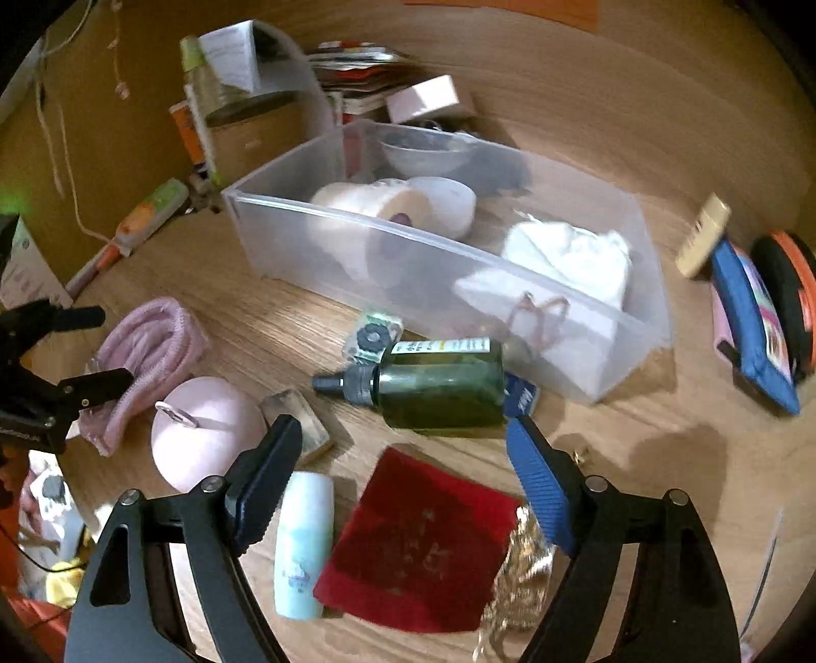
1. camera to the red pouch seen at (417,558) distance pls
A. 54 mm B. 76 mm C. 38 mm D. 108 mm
D
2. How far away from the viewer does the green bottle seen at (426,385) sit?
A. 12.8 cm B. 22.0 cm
A
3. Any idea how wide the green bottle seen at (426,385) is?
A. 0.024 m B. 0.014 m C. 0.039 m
C
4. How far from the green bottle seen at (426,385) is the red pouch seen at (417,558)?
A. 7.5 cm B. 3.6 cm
A
